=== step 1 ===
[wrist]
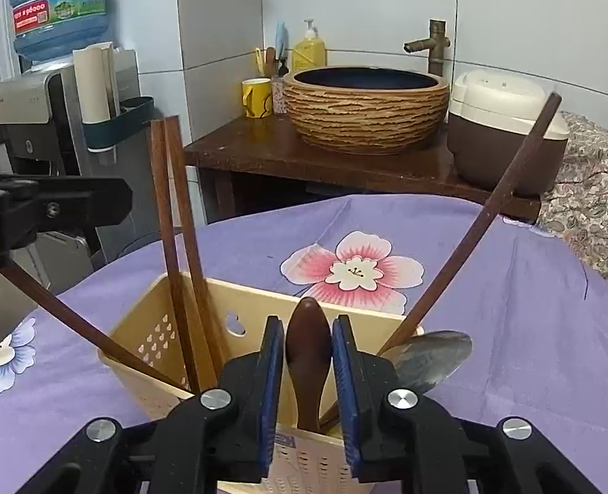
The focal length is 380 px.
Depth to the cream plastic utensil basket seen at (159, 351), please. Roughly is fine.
20 centimeters
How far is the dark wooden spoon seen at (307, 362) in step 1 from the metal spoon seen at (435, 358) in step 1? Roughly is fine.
6 centimeters
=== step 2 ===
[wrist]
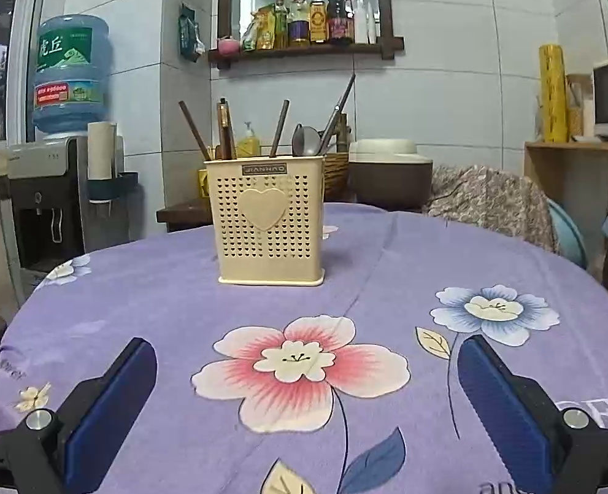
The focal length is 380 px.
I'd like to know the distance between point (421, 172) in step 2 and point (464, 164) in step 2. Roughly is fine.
54 centimeters
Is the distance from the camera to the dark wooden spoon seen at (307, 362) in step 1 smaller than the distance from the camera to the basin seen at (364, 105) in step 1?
Yes
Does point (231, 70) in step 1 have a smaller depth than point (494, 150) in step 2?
Yes
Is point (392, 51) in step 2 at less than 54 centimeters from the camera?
No
